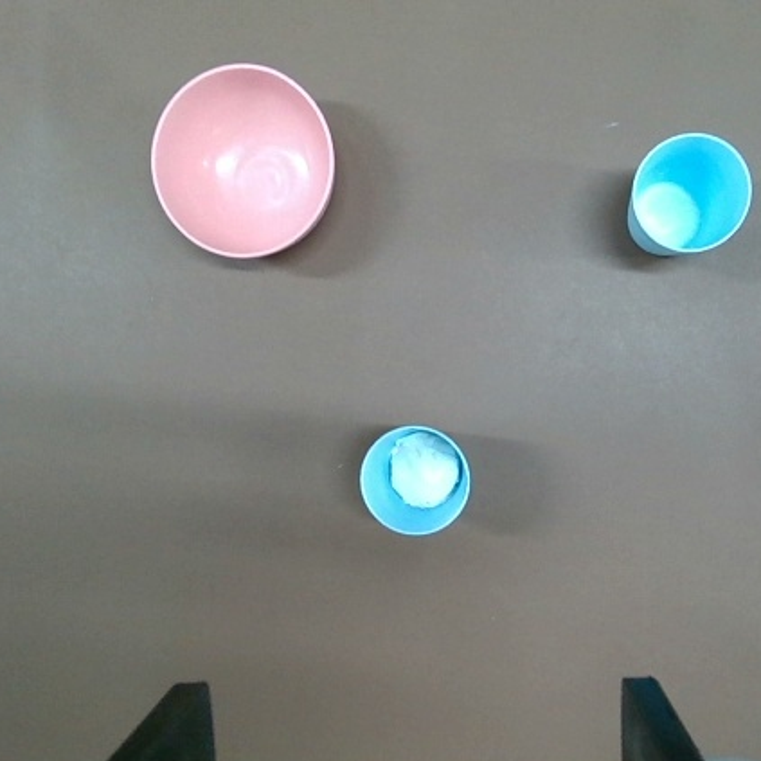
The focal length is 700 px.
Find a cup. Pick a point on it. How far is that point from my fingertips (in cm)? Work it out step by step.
Where the fingertips would meet: at (419, 688), depth: about 16.4 cm
Cup: at (689, 198), depth: about 52.6 cm
Forward = object depth - fingertip depth = 52.6 - 16.4 = 36.2 cm
Right of the fingertips: about 18.1 cm
Down from the fingertips: about -23.9 cm
Straight-line distance = sqrt(forward^2 + right^2 + down^2) = sqrt(36.2^2 + 18.1^2 + (-23.9)^2) = 47.0 cm
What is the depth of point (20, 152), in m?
0.56
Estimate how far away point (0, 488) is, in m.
0.59
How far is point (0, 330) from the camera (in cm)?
58.0
